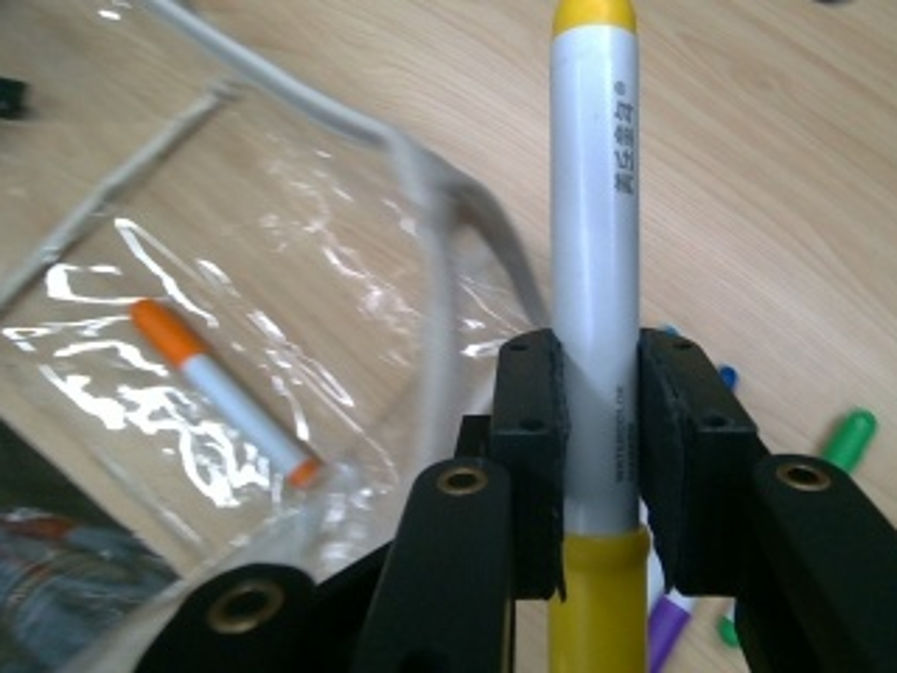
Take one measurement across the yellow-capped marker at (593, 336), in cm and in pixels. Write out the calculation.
True size ~ 1.4 cm
Edges: (559, 336), (637, 336)
Apparent size = 637 - 559 = 78 px
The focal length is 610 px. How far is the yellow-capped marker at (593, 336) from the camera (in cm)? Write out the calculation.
Distance = focal length * true size / apparent size = 610 * 1.4 / 78 = 10.9 cm
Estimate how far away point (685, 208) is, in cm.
35.2
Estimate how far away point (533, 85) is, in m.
0.369
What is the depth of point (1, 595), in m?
0.307
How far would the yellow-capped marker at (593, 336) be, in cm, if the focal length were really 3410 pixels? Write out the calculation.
Distance = focal length * true size / apparent size = 3410 * 1.4 / 78 = 61.2 cm
